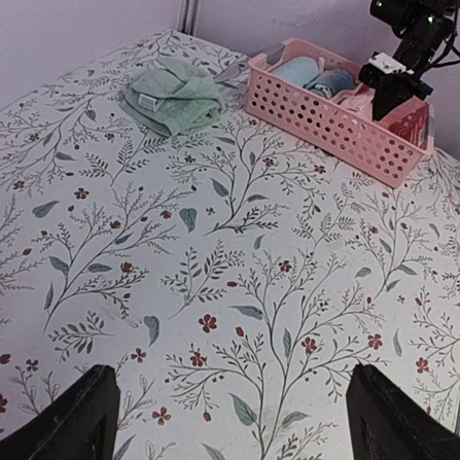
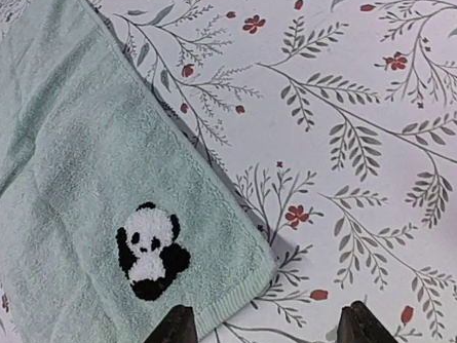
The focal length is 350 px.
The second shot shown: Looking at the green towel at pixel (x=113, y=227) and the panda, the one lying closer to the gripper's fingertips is the panda.
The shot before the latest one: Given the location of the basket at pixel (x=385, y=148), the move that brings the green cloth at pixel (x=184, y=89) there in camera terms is 28 cm to the right, 7 cm down and 2 cm forward.
